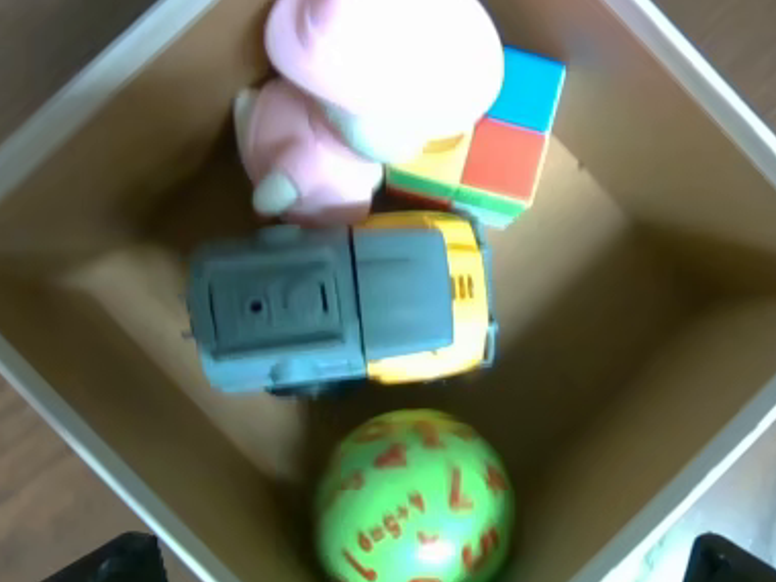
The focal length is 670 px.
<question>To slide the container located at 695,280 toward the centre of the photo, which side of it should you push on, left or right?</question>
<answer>right</answer>
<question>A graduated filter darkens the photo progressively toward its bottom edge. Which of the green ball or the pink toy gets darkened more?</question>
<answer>the green ball</answer>
